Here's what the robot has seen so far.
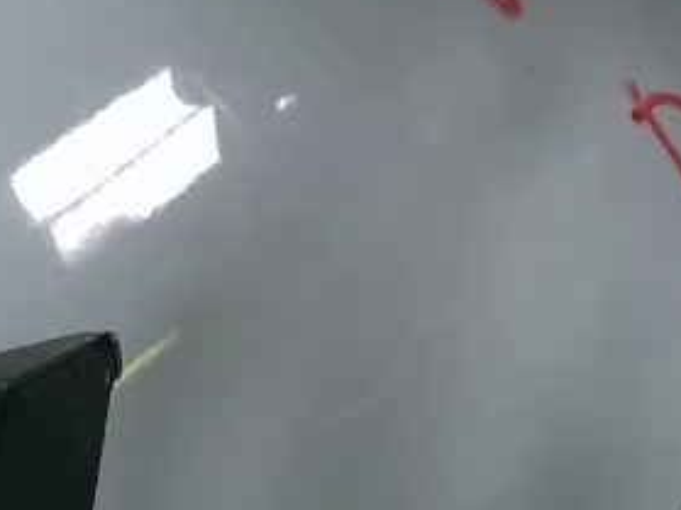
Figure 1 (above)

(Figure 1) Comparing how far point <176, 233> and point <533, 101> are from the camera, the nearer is point <176, 233>.
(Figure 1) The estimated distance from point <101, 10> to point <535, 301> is 3 inches.
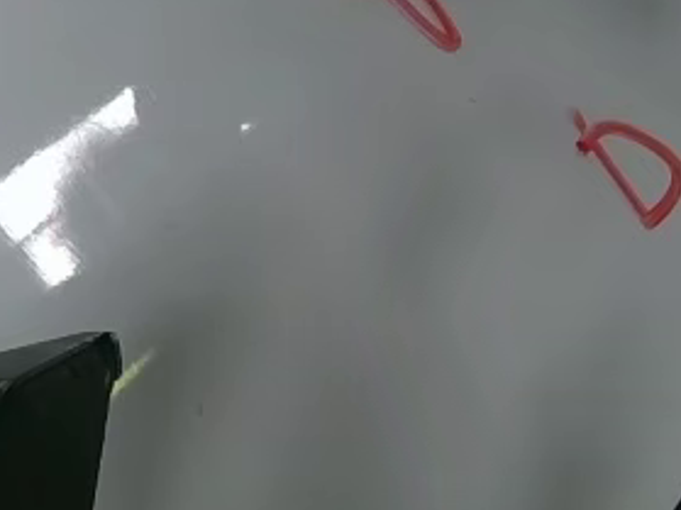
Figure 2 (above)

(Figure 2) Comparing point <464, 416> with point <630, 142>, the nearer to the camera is point <464, 416>.
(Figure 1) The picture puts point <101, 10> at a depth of 6 inches.
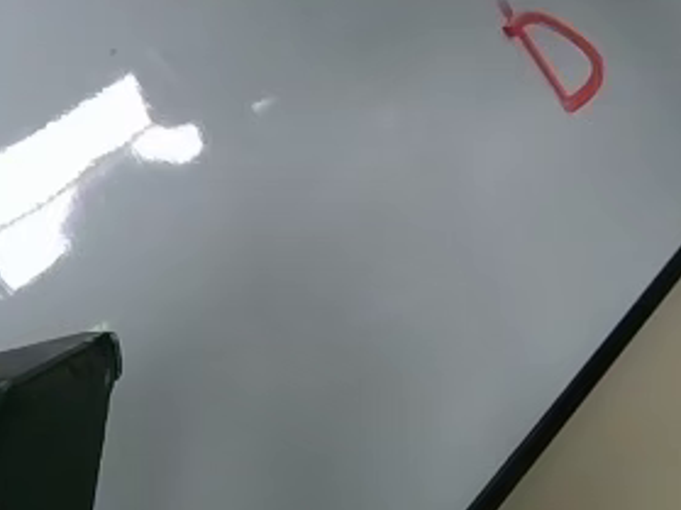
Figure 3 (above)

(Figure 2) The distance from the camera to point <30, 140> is 5 inches.
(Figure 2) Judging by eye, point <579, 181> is 7 inches from the camera.
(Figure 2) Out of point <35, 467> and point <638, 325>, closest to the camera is point <35, 467>.
